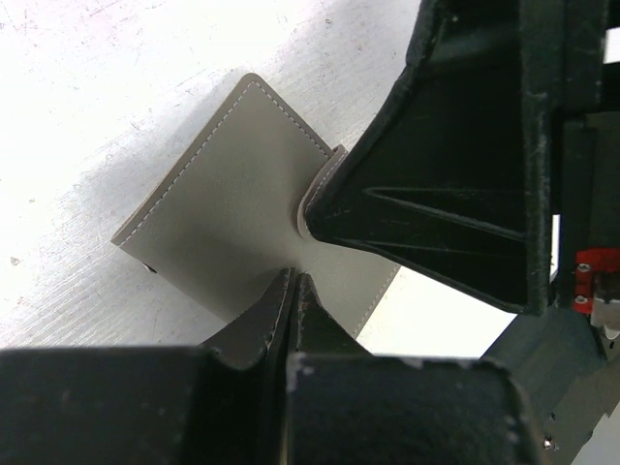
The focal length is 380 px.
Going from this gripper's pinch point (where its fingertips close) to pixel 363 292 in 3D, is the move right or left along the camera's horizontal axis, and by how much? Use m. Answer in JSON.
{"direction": "right", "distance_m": 0.029}

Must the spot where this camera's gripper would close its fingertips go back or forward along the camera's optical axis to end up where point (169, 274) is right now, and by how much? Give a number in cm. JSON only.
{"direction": "back", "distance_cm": 1.8}

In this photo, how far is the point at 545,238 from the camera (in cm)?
7.7

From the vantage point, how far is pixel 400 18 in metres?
0.17

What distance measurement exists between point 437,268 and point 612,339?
0.915 ft

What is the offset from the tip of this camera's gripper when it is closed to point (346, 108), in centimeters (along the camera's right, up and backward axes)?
(2.2, 7.4, -1.9)

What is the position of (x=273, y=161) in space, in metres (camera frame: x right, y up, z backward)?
(-0.013, 0.028, -0.141)

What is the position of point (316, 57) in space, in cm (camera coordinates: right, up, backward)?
(0.3, 7.5, -15.9)

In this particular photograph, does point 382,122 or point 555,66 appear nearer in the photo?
point 555,66

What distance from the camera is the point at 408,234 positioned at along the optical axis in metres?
0.12

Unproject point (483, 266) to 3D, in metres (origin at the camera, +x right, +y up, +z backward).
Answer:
(0.048, -0.008, -0.103)

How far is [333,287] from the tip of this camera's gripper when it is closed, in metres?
0.02

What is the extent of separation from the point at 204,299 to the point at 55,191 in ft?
0.20

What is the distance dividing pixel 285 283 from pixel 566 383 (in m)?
0.27

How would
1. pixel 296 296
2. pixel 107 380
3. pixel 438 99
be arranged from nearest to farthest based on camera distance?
pixel 107 380 → pixel 438 99 → pixel 296 296

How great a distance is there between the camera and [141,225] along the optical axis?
0.403 ft

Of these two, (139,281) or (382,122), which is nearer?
(382,122)

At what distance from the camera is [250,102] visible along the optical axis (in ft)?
0.44

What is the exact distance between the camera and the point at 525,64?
5.9 centimetres

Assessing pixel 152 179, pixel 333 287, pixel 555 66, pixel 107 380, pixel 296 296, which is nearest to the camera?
pixel 107 380

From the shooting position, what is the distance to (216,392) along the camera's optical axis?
0.04 meters

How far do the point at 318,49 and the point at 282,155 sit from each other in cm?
5.3

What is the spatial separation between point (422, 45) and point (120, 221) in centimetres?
11.2

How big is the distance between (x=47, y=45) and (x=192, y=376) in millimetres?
132

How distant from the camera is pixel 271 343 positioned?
0.262ft

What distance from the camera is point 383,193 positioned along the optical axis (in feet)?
0.36

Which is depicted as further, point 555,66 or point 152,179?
point 152,179
